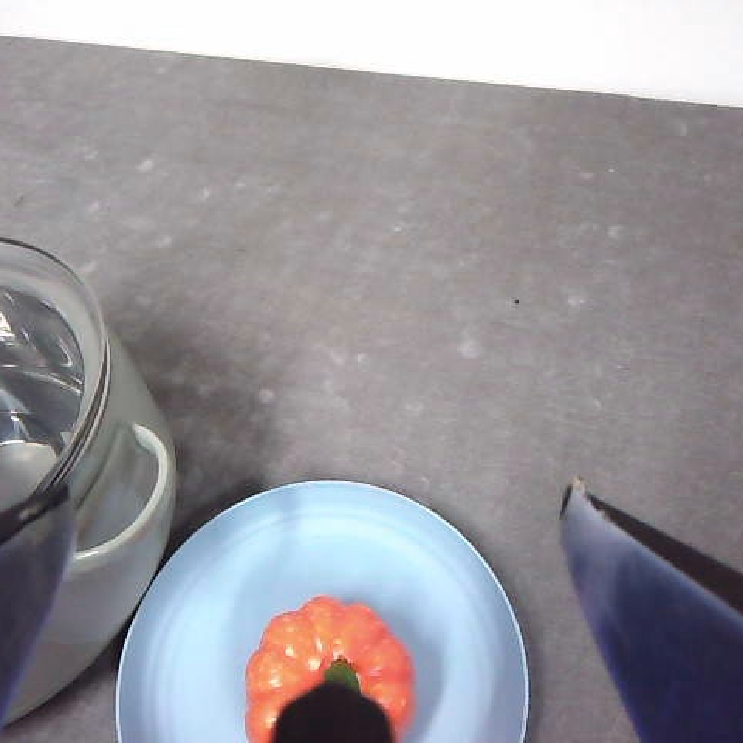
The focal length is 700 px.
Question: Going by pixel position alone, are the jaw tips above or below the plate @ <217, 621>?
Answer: Above.

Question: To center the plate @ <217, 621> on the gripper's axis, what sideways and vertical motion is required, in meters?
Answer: Left 0.055 meters, down 0.194 meters.

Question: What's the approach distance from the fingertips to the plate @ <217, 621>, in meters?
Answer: 0.190 meters.

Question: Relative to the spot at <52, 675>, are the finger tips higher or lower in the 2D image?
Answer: Higher.

